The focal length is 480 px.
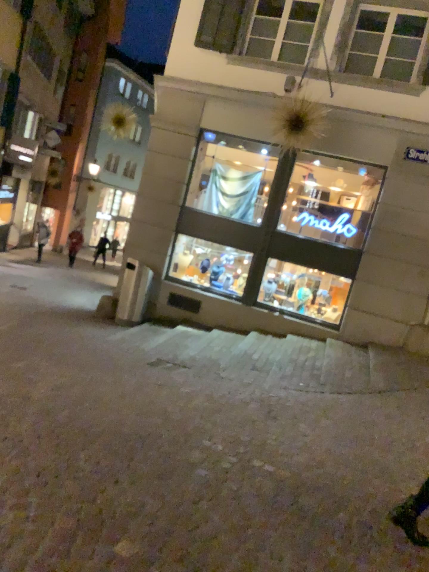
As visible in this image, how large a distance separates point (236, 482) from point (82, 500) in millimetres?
948

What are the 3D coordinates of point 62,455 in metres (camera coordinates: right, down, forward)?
(-0.92, 1.07, 2.91)

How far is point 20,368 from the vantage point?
4449 mm

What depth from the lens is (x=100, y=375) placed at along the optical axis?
15.7ft

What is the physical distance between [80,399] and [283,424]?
175cm

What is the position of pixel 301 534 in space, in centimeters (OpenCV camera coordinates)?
(45, 131, 247)

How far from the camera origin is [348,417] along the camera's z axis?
4.62m

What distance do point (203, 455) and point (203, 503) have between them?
2.12 feet

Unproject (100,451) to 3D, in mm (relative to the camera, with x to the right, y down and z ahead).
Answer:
(-721, 1092, 3055)

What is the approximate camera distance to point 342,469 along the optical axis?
3.39m

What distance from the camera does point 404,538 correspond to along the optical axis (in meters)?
2.55

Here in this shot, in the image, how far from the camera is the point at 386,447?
3980 millimetres

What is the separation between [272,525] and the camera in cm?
250

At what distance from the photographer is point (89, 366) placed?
5.00m

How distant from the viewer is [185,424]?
3.81 metres
